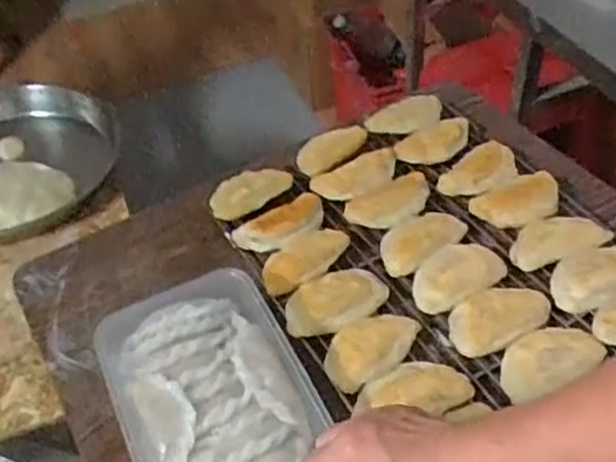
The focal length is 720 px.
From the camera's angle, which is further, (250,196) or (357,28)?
(357,28)

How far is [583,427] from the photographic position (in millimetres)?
388

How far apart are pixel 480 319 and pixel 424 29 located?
3.759ft

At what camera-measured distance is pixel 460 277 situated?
2.251 feet

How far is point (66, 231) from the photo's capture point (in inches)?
43.40

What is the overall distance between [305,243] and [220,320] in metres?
0.131

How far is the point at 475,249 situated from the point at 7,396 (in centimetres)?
62.5

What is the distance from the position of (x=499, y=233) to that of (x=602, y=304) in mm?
125

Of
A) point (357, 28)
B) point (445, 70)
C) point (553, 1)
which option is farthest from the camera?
point (357, 28)

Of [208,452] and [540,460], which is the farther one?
[208,452]

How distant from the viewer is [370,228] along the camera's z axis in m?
0.741

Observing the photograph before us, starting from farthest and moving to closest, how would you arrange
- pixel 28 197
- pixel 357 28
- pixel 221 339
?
1. pixel 357 28
2. pixel 28 197
3. pixel 221 339

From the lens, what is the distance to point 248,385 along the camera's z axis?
56.8 cm

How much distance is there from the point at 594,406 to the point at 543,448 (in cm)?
3.6

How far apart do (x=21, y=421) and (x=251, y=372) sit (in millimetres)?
471

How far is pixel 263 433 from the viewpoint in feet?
1.800

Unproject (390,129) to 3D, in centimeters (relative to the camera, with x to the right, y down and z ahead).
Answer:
(9.5, -11.7, 83.7)

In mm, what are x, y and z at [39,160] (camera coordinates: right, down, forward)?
(-476, -126, 1266)

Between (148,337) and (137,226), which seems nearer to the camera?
(148,337)

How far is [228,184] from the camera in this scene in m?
0.767

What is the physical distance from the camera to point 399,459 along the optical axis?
429 millimetres

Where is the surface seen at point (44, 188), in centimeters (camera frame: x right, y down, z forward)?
(-42.6, -6.9, 115.1)

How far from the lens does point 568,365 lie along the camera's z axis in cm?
60.5
